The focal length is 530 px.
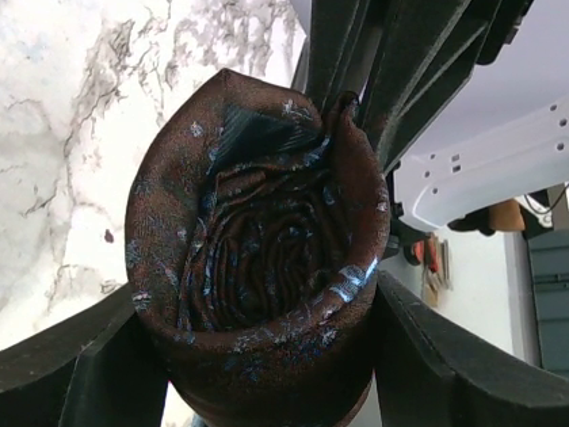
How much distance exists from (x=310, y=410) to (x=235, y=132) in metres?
0.065

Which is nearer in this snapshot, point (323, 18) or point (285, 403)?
point (285, 403)

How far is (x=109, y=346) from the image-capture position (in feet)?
0.303

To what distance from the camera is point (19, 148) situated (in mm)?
302

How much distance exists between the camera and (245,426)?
0.373 feet

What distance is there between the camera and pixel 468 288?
8.513 ft

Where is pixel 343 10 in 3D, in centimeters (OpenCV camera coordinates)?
(1.5, -5.0, 13.1)

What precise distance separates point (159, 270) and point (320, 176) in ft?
0.154

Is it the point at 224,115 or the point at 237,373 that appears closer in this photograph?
the point at 237,373

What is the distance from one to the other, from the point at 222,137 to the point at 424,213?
37.8 centimetres

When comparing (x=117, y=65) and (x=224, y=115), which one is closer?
(x=224, y=115)

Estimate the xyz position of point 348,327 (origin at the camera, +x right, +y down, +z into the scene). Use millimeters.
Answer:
(12, 21, 99)

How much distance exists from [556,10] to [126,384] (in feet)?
2.327

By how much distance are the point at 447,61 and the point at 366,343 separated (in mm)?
88

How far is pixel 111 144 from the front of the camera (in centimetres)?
36.8

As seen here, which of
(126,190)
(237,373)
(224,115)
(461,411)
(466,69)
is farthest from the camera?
(126,190)

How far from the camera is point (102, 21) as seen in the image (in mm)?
375

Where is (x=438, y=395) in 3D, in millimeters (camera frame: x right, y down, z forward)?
(22, 25, 74)

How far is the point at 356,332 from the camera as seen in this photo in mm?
105

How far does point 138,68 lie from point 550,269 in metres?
2.513

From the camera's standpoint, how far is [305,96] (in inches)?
5.29

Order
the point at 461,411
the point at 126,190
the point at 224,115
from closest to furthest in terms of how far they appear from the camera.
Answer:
the point at 461,411
the point at 224,115
the point at 126,190

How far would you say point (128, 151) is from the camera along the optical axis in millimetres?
381
